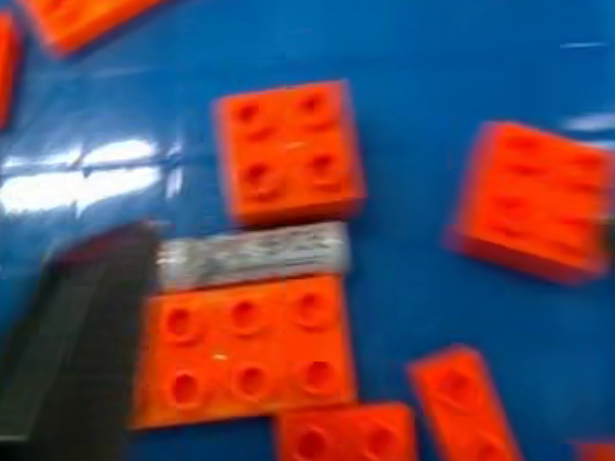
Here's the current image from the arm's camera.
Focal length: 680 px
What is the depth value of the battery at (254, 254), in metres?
0.163 metres
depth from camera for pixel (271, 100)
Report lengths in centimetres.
17.0 centimetres
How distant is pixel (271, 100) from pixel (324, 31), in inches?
1.3 inches
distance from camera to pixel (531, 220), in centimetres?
16.1 centimetres
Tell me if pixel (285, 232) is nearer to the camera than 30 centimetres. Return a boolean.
True
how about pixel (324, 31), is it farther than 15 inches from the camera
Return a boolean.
False
